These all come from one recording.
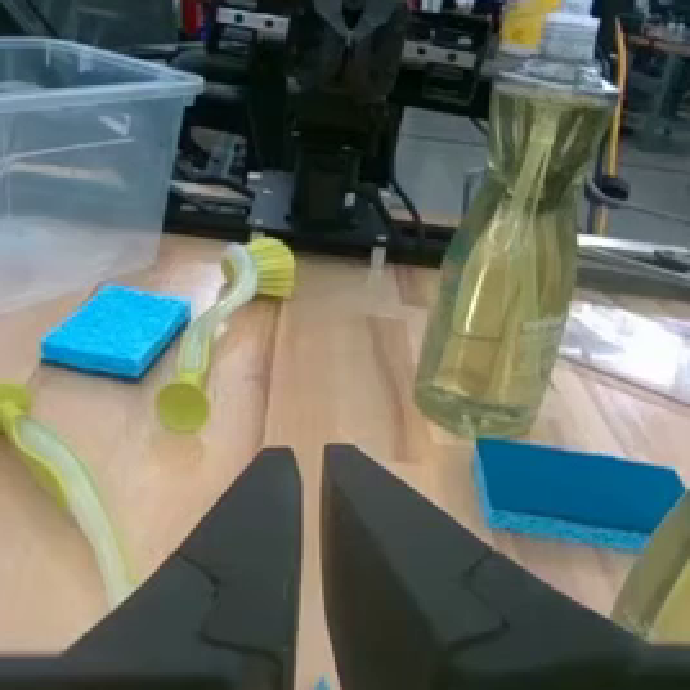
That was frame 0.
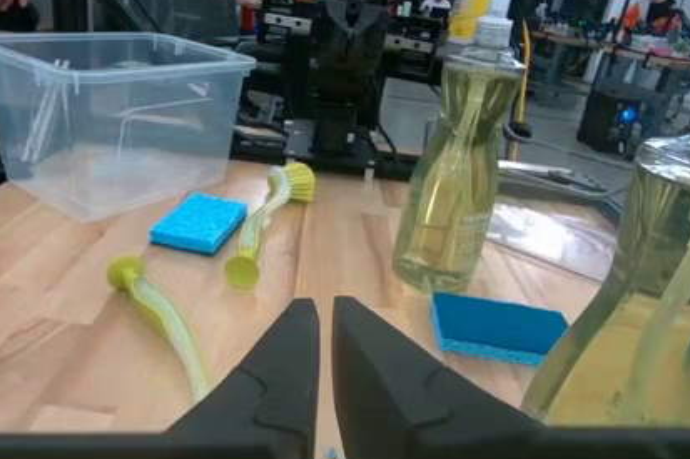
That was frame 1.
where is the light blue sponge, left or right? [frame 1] Left.
